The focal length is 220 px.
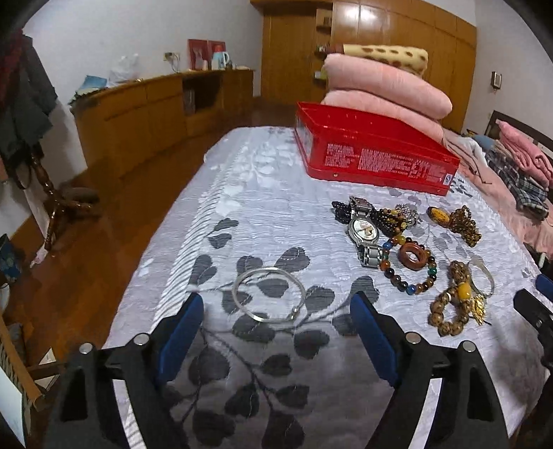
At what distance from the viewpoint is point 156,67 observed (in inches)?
55.38

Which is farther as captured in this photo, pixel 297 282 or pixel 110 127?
pixel 110 127

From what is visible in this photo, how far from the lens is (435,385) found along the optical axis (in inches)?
3.17

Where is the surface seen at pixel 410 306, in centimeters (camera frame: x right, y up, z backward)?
(9.9, -5.9, -13.1)

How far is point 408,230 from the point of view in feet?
0.655

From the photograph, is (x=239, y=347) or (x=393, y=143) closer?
(x=239, y=347)

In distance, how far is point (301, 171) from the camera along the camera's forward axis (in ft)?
0.920

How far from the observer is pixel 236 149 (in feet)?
1.076

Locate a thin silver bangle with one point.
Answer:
[267,295]

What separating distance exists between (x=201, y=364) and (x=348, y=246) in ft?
0.468

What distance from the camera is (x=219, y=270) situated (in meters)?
0.150

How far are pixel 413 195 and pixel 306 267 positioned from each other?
0.211 m

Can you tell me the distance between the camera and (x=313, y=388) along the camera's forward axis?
9.0 cm

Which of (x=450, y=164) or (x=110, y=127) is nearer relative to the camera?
(x=450, y=164)

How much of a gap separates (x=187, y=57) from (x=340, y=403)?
270.1cm

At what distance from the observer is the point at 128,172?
1205 mm

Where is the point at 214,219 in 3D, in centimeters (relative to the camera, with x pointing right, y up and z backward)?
(-5.6, 0.5, -19.3)

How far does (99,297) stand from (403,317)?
95.5 cm
